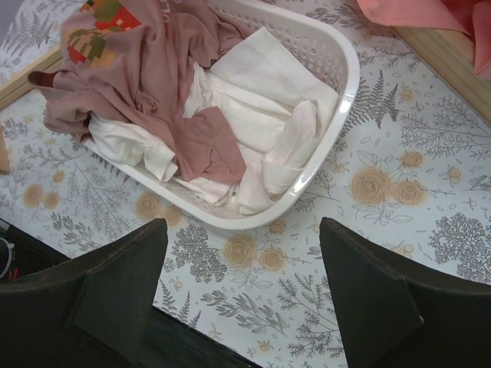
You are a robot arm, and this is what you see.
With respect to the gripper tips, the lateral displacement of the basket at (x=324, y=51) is 8.7 cm to the right.
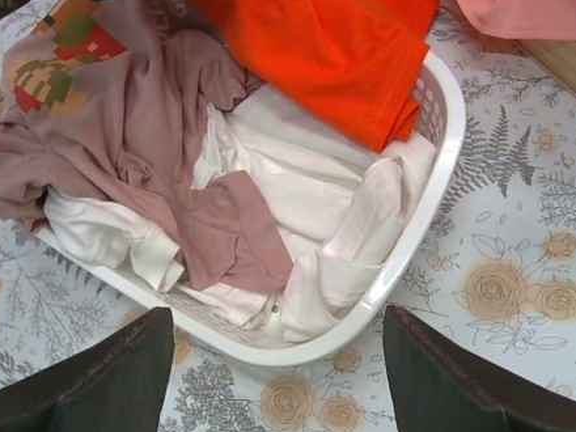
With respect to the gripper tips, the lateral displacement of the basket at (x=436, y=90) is 10.2 cm to the right.
